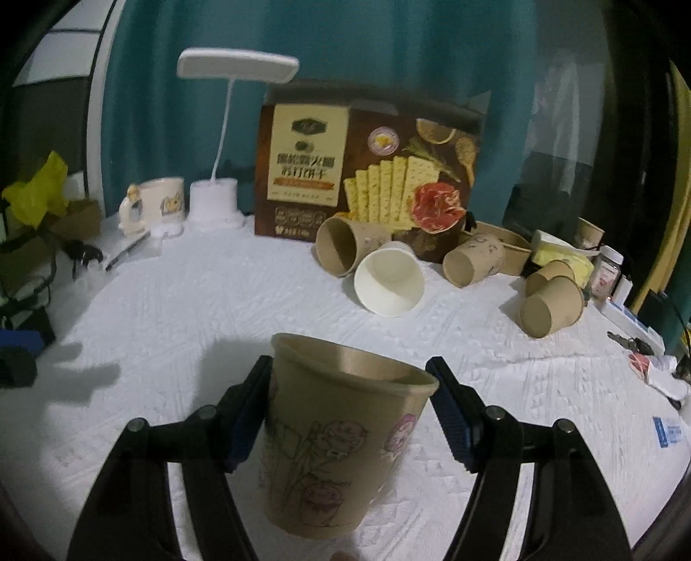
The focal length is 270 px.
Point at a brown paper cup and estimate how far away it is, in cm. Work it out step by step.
Position in the image: (344, 242)
Edge pixels: (319, 261), (366, 223)
Size in pixels = sqrt((366 - 319)**2 + (261 - 223)**2) = 60 px
True size ~ 8.1 cm
Depth = focal length * true size / size in pixels = 270 * 8.1 / 60 = 36.5 cm
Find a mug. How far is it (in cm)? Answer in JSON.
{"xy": [159, 199], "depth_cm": 36.0}
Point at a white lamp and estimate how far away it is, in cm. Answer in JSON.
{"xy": [212, 197], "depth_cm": 40.6}
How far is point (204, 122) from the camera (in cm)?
39.6
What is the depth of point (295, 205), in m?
0.385
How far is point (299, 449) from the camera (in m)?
0.075
